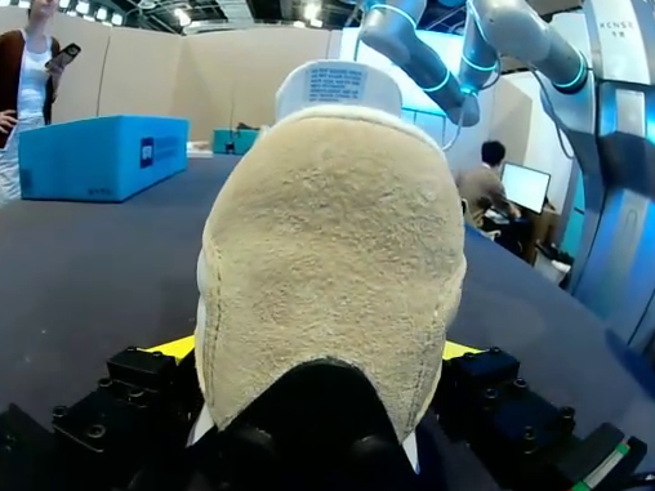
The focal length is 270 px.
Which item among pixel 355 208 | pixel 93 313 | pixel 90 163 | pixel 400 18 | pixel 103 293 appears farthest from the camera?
pixel 400 18

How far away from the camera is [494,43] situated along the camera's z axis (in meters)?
0.326

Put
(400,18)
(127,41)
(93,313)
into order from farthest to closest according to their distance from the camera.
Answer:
(127,41) → (400,18) → (93,313)

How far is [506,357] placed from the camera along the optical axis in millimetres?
68

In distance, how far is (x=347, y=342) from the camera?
50mm

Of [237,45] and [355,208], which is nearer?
[355,208]

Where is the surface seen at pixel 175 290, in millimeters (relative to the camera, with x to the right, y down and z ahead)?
(-114, 35, 182)

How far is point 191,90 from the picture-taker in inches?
81.64

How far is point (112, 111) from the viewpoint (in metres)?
1.612

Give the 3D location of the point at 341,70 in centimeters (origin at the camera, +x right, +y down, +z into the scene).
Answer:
(0.8, -9.5, 12.6)

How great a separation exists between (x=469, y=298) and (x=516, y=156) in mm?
2914

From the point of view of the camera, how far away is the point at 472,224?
1840mm

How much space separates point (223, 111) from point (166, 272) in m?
2.471

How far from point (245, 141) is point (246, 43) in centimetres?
123.9

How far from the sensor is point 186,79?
2025 mm

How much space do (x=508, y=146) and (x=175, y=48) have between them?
349.3 centimetres

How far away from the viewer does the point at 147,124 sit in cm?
38.1

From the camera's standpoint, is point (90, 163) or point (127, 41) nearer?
point (90, 163)

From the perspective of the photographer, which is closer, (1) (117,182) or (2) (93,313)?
(2) (93,313)

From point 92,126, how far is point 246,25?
5974 mm

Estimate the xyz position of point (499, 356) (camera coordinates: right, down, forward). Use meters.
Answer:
(0.056, 0.036, 0.071)

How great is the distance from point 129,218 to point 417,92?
6.256 ft

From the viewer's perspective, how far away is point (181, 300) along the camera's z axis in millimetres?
173
